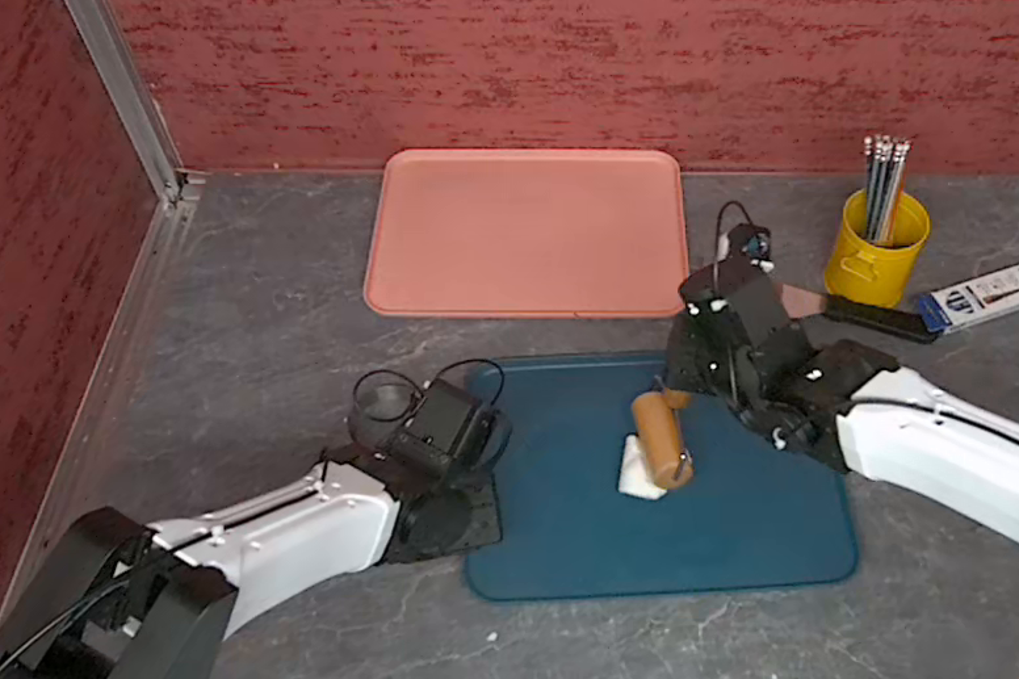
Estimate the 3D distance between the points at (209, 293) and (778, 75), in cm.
72.7
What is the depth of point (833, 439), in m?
0.621
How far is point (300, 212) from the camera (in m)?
1.208
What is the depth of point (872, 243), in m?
1.038
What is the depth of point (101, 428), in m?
1.030
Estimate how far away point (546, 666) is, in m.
0.849
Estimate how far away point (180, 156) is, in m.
1.251
